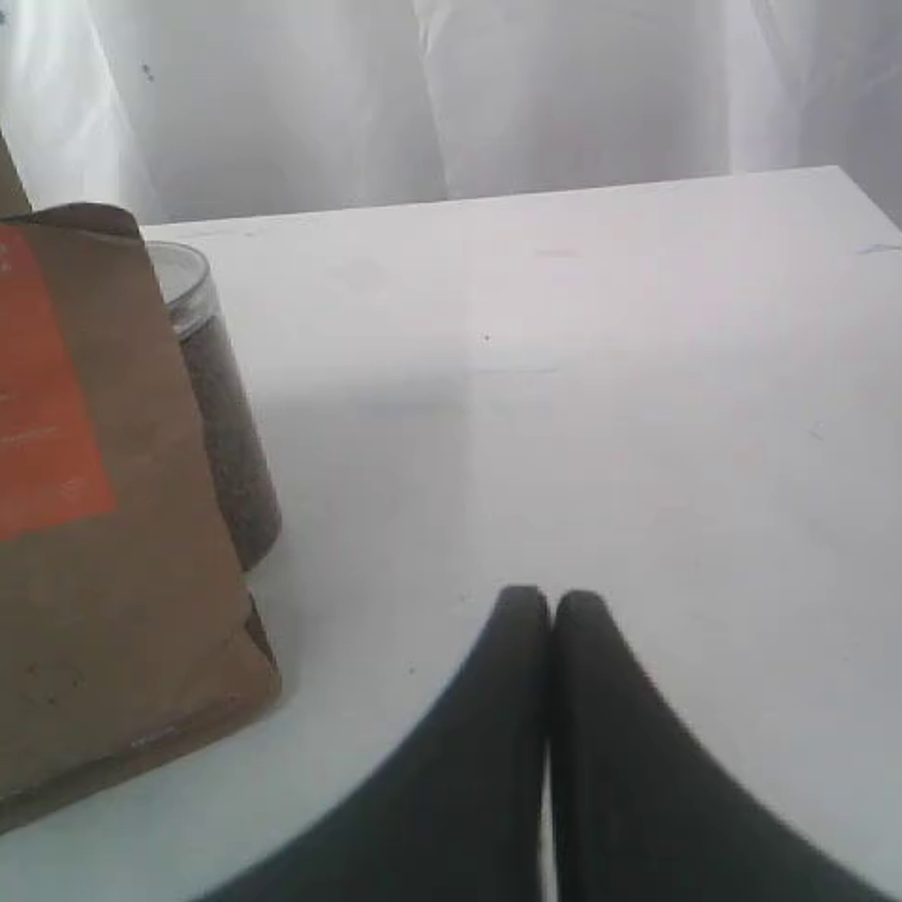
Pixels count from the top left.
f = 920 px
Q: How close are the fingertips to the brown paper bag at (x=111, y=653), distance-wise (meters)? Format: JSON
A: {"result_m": 0.201}
